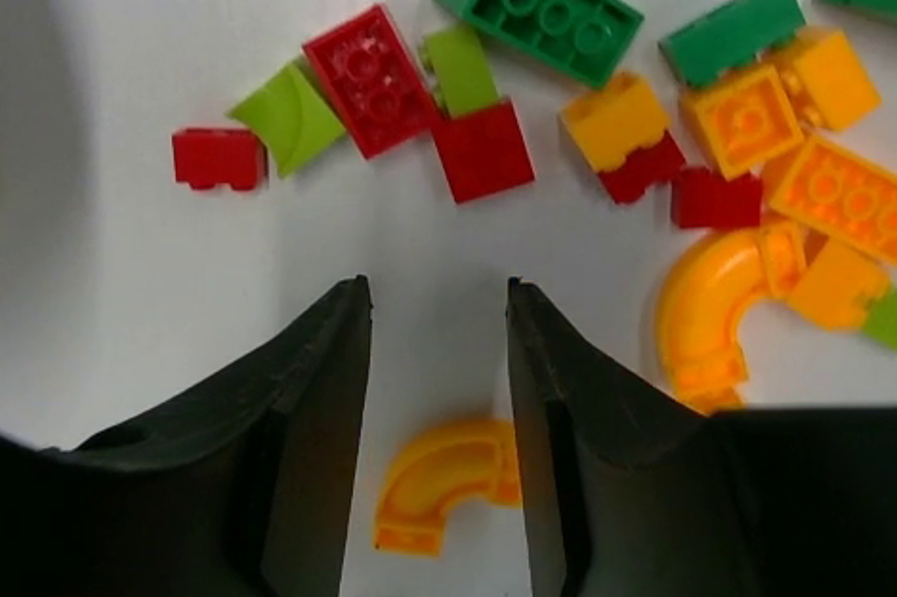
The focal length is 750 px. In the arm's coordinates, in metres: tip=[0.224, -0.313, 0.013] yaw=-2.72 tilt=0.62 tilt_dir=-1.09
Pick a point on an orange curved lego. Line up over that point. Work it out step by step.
Orange curved lego: at (445, 481)
Spot straight below the gripper: (437, 286)
Gap right in the picture ≈ 0.001 m
Gap up in the picture ≈ -0.044 m
Picture right, in the arm's axes = (cos(yaw), sin(yaw)) = (cos(-2.72), sin(-2.72)) = (-0.912, -0.409)
Picture up, in the arm's axes = (-sin(yaw), cos(yaw)) = (0.409, -0.912)
Move = gap right × picture right + gap up × picture up = 0.001 × (-0.912, -0.409) + (-0.044) × (0.409, -0.912) = (-0.019, 0.040) m
Goal = tip + move = (0.224, -0.313) + (-0.019, 0.040) = (0.205, -0.273) m
Distance to move = √((-0.019)² + 0.040²) = 0.044 m
Already lined up (within 0.02 m)? 0.044 ≥ 0.02, so no
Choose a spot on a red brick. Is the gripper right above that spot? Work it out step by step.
Red brick: at (367, 75)
Spot straight below the gripper: (437, 286)
Gap right in the picture ≈ -0.012 m
Gap up in the picture ≈ 0.045 m
Picture right, in the arm's axes = (cos(yaw), sin(yaw)) = (cos(-2.72), sin(-2.72)) = (-0.912, -0.409)
Picture up, in the arm's axes = (-sin(yaw), cos(yaw)) = (0.409, -0.912)
Move = gap right × picture right + gap up × picture up = -0.012 × (-0.912, -0.409) + 0.045 × (0.409, -0.912) = (0.029, -0.036) m
Goal = tip + move = (0.224, -0.313) + (0.029, -0.036) = (0.253, -0.349) m
Distance to move = √(0.029² + (-0.036)²) = 0.046 m
Lined up (within 0.02 m)? 0.046 ≥ 0.02, so no
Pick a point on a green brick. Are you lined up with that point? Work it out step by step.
Green brick: at (539, 0)
Spot straight below the gripper: (437, 286)
Gap right in the picture ≈ 0.019 m
Gap up in the picture ≈ 0.057 m
Picture right, in the arm's axes = (cos(yaw), sin(yaw)) = (cos(-2.72), sin(-2.72)) = (-0.912, -0.409)
Picture up, in the arm's axes = (-sin(yaw), cos(yaw)) = (0.409, -0.912)
Move = gap right × picture right + gap up × picture up = 0.019 × (-0.912, -0.409) + 0.057 × (0.409, -0.912) = (0.006, -0.060) m
Goal = tip + move = (0.224, -0.313) + (0.006, -0.060) = (0.230, -0.373) m
Distance to move = √(0.006² + (-0.060)²) = 0.060 m
Lined up (within 0.02 m)? 0.060 ≥ 0.02, so no
